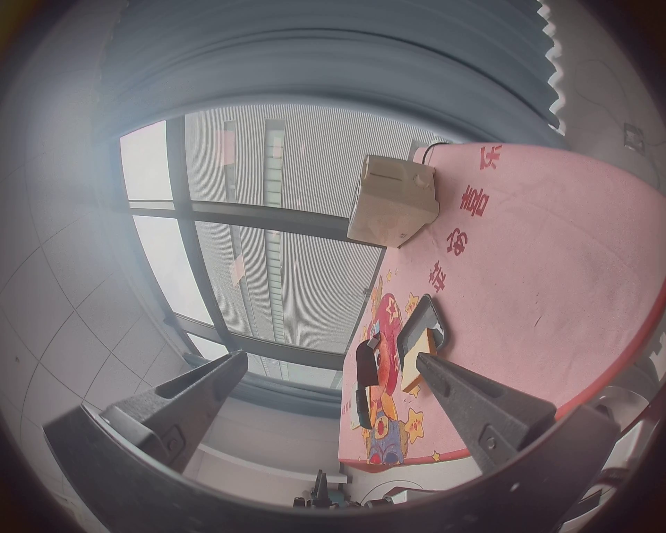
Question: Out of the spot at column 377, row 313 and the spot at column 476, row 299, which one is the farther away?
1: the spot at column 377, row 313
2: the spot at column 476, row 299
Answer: 1

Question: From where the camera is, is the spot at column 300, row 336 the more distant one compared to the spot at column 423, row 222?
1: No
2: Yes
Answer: 2

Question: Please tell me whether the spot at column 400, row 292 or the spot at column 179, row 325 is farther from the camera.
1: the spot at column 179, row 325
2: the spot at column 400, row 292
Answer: 1

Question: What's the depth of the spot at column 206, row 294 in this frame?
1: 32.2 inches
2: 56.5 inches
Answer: 2

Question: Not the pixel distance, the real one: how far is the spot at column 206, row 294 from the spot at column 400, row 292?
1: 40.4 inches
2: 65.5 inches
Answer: 2

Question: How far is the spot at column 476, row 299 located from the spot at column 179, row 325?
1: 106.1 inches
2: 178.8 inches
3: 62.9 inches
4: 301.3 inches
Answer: 1

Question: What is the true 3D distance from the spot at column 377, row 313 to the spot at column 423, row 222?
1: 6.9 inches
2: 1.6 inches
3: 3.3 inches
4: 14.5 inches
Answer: 4

